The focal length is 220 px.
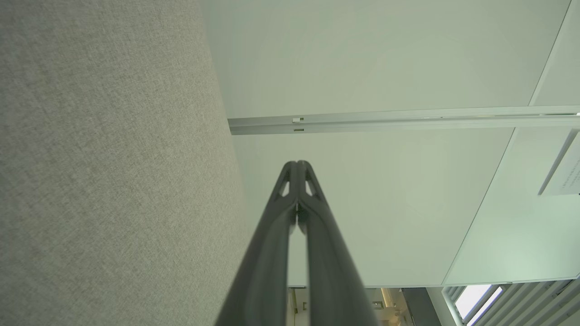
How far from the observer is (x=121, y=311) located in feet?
0.511

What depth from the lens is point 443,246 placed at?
967 millimetres

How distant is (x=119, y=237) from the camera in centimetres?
15.7

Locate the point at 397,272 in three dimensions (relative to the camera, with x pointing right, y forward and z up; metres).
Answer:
(0.533, 1.086, -0.573)

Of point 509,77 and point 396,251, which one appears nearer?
point 509,77

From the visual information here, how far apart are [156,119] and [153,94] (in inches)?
0.89

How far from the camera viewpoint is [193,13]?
0.276 m

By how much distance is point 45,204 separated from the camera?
4.37 inches

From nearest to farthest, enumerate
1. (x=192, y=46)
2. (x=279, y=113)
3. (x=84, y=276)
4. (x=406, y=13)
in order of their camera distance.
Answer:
1. (x=84, y=276)
2. (x=192, y=46)
3. (x=406, y=13)
4. (x=279, y=113)

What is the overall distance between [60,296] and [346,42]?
25.45 inches

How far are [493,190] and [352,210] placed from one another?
1.723 feet

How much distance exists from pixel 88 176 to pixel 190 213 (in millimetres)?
128

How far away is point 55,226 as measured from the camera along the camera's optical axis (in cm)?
11.5

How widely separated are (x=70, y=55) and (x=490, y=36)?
789 millimetres

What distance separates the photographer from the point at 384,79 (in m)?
0.609

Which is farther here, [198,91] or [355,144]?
[355,144]

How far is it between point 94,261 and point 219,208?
0.642 feet

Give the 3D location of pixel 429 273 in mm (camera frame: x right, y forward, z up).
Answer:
(687, 1072, -574)

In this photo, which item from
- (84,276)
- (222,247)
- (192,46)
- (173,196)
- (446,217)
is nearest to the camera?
(84,276)

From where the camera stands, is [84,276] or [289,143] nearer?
[84,276]

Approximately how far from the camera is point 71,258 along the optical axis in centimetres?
12.4

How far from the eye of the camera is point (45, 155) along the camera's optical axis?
11.1 centimetres

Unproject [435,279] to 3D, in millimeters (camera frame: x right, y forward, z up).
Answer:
(736, 1097, -622)
